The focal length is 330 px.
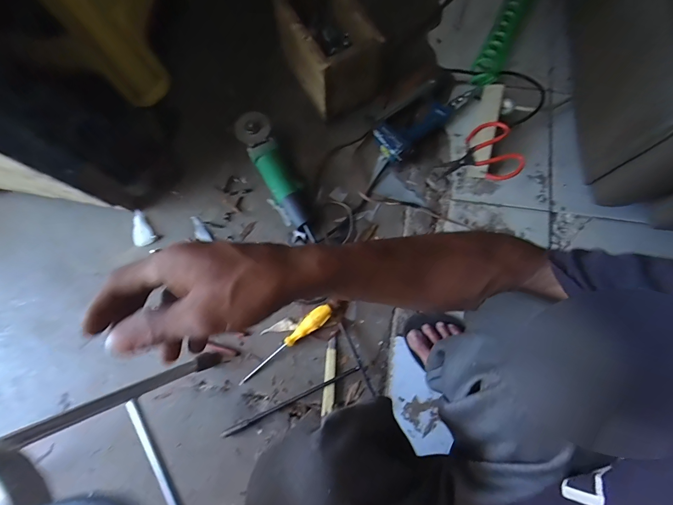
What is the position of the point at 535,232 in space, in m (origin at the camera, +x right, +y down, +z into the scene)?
(0.411, -0.042, 0.680)

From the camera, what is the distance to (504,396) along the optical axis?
0.714ft

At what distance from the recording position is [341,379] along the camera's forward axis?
2.050 ft

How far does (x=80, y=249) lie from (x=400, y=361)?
0.710m

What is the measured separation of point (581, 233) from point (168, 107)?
0.944m

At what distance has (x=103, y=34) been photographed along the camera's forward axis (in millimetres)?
620

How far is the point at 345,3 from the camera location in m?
0.634

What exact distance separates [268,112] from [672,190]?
77.0cm

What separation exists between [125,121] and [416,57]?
67.2cm

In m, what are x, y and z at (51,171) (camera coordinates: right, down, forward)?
(-0.462, -0.130, 0.531)

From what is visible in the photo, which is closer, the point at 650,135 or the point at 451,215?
the point at 650,135

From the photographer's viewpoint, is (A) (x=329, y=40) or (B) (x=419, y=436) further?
(A) (x=329, y=40)

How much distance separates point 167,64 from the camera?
0.738 m

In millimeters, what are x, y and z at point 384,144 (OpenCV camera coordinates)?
(101, -228, 691)

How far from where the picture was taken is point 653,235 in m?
0.644

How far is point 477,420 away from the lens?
0.249m

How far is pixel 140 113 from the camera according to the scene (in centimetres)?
74.1

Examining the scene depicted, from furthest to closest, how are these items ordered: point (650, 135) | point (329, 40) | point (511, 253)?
point (329, 40) → point (650, 135) → point (511, 253)

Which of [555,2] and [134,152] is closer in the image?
[555,2]

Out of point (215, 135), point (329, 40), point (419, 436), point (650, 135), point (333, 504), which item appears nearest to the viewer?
point (333, 504)

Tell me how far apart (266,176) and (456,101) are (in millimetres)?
438

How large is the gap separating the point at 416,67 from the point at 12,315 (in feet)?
3.340

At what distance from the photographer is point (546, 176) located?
710mm
